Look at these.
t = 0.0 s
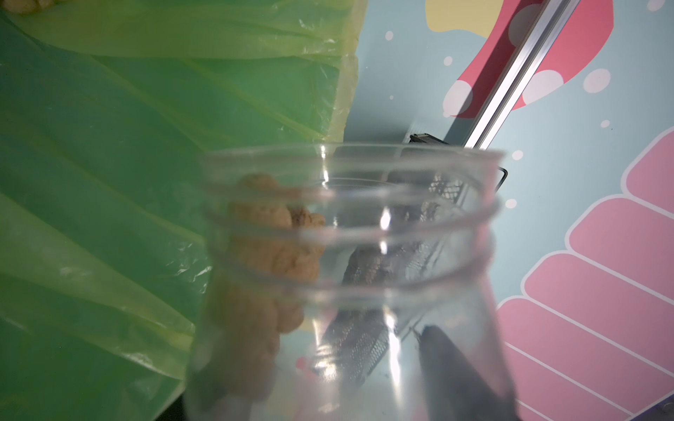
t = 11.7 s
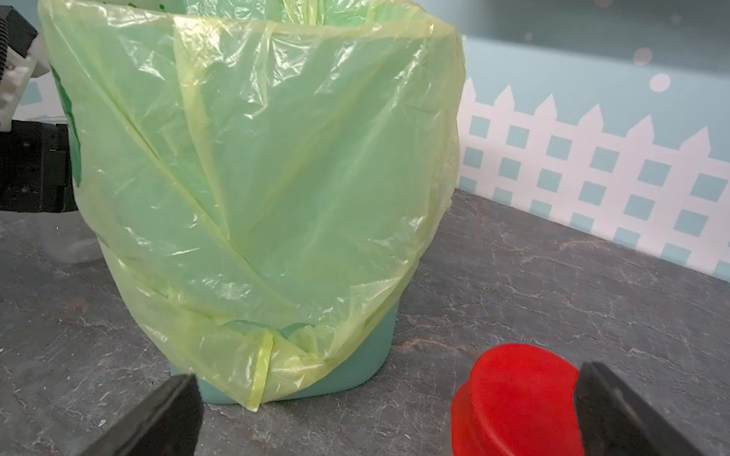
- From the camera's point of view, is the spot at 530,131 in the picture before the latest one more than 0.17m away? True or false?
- True.
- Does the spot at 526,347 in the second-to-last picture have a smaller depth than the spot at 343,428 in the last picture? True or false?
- False.
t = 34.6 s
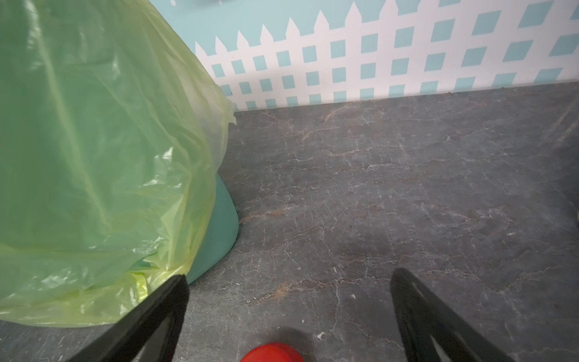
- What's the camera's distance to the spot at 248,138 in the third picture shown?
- 0.451m.
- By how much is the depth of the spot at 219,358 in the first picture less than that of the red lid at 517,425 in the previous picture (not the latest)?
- 0.097m.
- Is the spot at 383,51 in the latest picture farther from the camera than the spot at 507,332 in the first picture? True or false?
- False.
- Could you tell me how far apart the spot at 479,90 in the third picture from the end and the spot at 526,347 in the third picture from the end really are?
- 0.480m.
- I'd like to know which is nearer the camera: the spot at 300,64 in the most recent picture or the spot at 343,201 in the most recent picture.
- The spot at 343,201 in the most recent picture.
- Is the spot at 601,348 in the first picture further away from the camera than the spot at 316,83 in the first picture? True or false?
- True.
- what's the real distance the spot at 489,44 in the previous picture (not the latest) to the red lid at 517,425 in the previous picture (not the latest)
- 0.513m.
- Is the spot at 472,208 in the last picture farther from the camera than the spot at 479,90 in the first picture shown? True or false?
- False.
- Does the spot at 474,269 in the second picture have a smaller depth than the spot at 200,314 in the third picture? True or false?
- False.
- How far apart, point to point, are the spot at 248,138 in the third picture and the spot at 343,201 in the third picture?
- 0.257m.
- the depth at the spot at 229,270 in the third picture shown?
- 0.259m.
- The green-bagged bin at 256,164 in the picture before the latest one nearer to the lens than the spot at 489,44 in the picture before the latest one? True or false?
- True.
